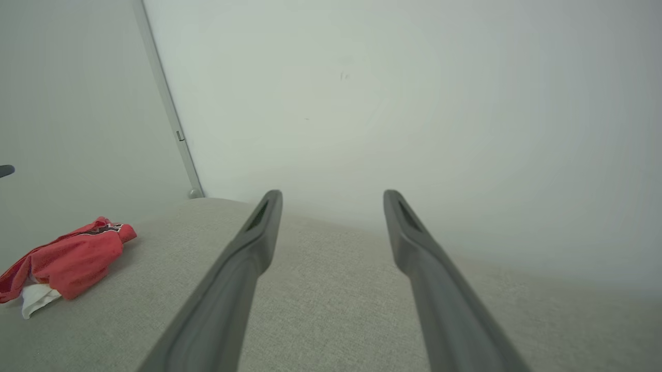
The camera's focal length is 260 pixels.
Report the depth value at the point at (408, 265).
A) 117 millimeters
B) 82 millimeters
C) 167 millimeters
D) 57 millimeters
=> B
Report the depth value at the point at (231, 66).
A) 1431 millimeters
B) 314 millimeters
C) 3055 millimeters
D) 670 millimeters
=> D
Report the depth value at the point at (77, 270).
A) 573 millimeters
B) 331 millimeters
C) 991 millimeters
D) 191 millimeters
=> B
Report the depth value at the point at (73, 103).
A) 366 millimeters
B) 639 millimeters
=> B
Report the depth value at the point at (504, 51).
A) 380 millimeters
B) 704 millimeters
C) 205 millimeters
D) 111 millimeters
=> A
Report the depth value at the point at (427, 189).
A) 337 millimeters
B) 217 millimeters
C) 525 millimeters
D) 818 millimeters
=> C
